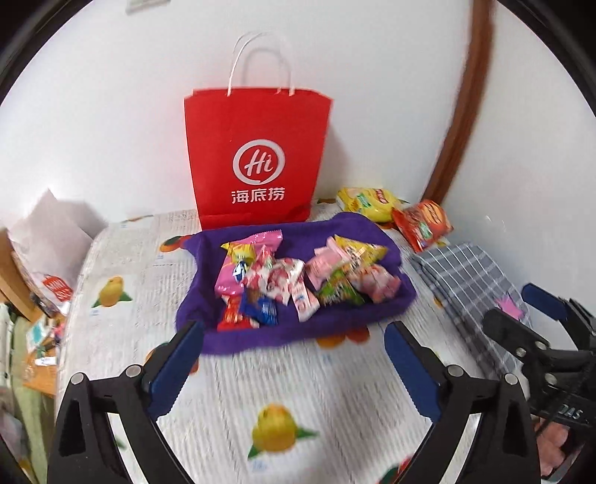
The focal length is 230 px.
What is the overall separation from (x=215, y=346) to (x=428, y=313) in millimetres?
352

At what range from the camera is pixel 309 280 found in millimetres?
370

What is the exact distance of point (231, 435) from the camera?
19.9 cm

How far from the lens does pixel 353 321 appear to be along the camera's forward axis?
0.31 metres

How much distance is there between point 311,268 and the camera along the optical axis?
1.237 ft

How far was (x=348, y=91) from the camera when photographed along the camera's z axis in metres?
0.39

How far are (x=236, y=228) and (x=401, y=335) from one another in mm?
363

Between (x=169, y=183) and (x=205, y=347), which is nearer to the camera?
(x=205, y=347)

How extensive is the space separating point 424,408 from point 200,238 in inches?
15.50

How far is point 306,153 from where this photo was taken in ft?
1.18

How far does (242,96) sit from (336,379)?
0.41m

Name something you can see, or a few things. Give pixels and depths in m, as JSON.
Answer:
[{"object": "tray", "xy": [380, 309], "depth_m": 0.314}]

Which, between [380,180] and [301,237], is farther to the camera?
[380,180]

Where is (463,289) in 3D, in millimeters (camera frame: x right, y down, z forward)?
(334, 60, 360)

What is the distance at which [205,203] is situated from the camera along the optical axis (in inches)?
15.06

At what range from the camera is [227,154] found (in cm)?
32.1

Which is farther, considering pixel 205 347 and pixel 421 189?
pixel 421 189

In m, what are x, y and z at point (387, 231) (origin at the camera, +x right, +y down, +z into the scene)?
(0.226, -0.067, 0.520)
